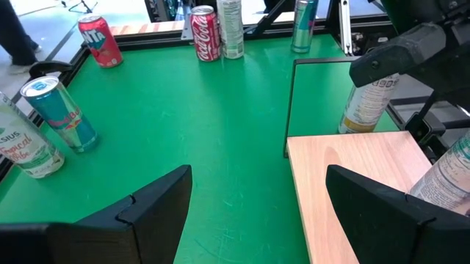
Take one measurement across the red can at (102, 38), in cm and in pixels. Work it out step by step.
Real size ≈ 6.5 cm
Edges: (88, 46), (112, 34)
Apparent size = √((112 − 88)² + (46 − 34)²) = 27 px
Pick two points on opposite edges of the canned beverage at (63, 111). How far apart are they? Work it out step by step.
Real size ≈ 5.3 cm
Edges: (49, 125), (74, 102)
Apparent size = √((74 − 49)² + (125 − 102)²) = 34 px
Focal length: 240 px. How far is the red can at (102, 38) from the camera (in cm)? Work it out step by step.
Depth = focal length × real size / apparent size = 240 × 6.5 / 27 = 57.8 cm
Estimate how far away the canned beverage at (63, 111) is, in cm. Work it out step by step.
Depth = focal length × real size / apparent size = 240 × 5.3 / 34 = 37.4 cm
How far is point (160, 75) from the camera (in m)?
0.602
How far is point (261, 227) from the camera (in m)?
0.326
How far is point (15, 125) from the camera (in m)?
0.337
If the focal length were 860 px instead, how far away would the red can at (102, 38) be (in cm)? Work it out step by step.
Depth = focal length × real size / apparent size = 860 × 6.5 / 27 = 207.0 cm
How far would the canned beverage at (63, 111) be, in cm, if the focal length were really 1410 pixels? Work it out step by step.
Depth = focal length × real size / apparent size = 1410 × 5.3 / 34 = 219.8 cm
